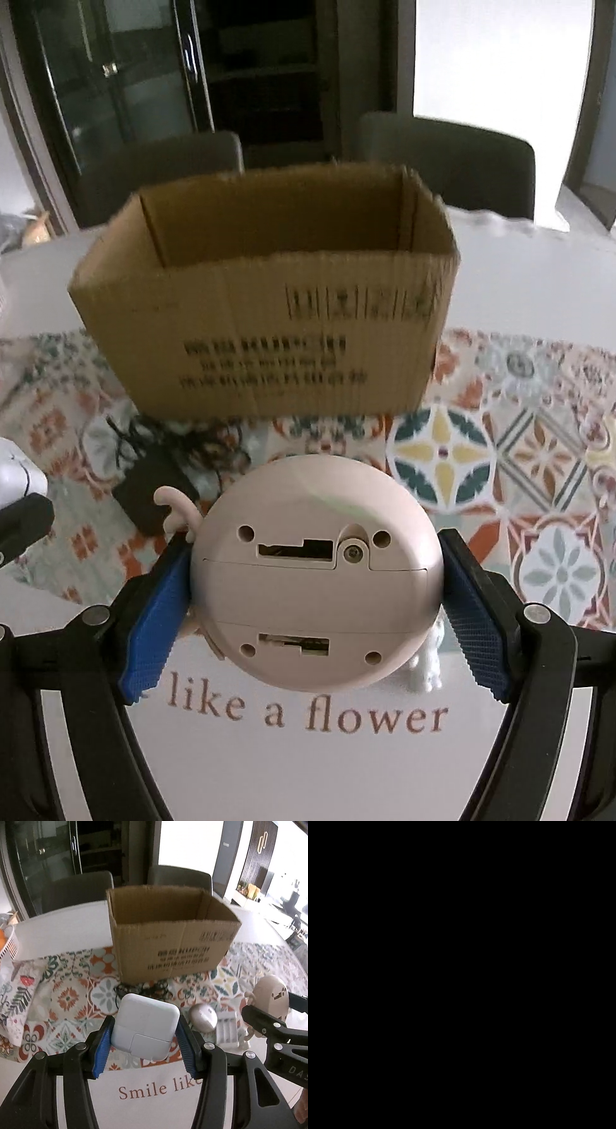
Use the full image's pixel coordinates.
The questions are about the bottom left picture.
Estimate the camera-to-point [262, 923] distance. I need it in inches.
About 23.4in.
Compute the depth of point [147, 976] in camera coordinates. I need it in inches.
About 11.2in.
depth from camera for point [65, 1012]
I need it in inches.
About 9.8in.
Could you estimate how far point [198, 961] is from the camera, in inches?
About 11.3in.
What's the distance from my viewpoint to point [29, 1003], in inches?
About 8.9in.
